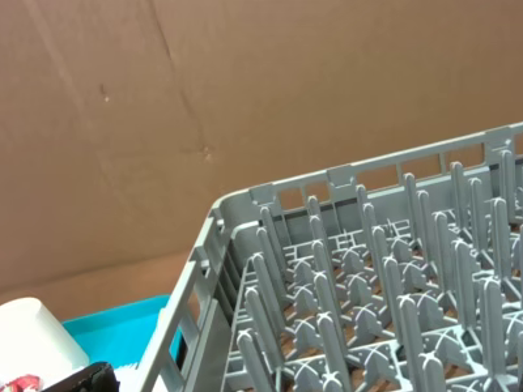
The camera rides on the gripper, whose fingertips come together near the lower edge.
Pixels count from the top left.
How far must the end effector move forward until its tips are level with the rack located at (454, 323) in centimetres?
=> 22.1
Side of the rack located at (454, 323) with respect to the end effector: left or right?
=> right
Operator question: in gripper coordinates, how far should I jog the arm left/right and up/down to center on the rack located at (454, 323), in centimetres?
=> 11.2 right and 14.8 down
